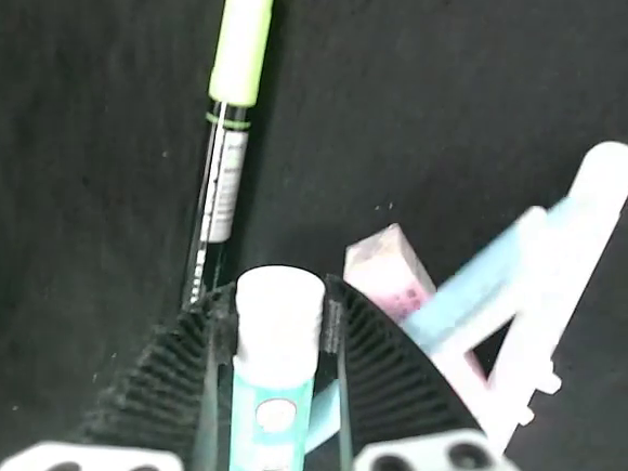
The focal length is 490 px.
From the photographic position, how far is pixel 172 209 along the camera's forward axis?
0.435 ft

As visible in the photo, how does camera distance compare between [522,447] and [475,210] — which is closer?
[475,210]

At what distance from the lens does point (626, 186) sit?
0.117 metres

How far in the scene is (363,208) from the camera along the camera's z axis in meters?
0.131

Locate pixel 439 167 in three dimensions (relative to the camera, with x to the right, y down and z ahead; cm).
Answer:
(3.2, -1.7, 12.5)

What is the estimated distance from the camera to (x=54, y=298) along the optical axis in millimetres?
146

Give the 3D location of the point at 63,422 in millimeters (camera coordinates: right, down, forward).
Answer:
(-86, 64, 168)

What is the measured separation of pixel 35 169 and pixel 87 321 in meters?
0.048

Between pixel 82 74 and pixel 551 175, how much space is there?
0.118 m

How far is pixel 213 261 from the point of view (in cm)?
13.5

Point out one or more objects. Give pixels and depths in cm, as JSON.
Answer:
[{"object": "white-capped teal stick", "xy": [270, 414], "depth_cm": 12.6}]

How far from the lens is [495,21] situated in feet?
0.362

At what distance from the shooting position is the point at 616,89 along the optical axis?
0.379 ft

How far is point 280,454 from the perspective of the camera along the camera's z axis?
0.434 ft

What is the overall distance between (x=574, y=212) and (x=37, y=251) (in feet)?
0.472

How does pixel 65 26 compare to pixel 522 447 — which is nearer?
pixel 65 26
